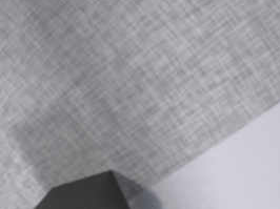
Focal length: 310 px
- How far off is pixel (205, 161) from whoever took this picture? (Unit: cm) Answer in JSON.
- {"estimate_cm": 20.0}
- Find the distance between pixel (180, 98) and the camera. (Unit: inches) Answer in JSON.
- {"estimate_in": 7.5}
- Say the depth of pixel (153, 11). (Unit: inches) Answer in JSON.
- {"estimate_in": 7.2}
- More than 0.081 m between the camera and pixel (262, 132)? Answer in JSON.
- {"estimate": true}
